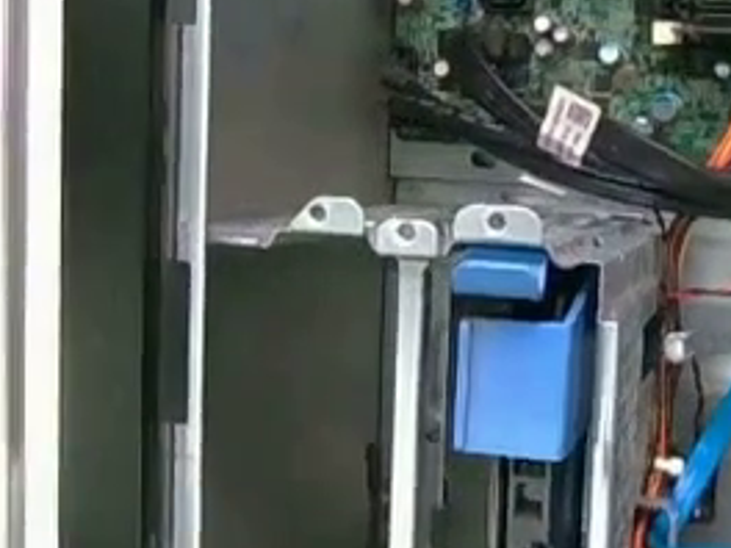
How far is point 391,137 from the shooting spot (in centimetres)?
36.7

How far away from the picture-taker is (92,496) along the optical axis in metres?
0.226

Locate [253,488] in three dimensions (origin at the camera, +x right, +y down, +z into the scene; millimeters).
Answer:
(-27, 55, 292)

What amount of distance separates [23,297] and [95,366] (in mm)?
239

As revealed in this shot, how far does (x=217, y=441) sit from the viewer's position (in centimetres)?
27.6

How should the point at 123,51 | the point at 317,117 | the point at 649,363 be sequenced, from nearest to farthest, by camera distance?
1. the point at 123,51
2. the point at 649,363
3. the point at 317,117

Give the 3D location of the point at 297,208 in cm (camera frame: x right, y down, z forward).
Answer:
(-1.7, -1.8, 30.3)

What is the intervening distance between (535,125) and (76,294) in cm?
11.9

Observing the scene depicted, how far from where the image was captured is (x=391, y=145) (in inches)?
14.51

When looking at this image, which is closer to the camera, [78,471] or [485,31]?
[78,471]

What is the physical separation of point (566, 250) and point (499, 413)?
0.111 feet

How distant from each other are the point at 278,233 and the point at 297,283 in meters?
0.090

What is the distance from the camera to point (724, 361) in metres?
0.342

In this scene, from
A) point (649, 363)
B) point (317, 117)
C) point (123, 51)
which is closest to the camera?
point (123, 51)

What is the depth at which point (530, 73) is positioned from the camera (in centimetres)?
34.0

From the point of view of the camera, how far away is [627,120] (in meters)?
0.331

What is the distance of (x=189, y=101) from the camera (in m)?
0.217

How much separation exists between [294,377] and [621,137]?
114mm

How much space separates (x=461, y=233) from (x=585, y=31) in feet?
0.494

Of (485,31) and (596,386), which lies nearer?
(596,386)

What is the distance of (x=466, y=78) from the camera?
0.972 feet

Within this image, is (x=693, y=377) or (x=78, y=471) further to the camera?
(x=693, y=377)

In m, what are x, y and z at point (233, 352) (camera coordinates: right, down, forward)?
(-0.031, 0.019, 0.280)
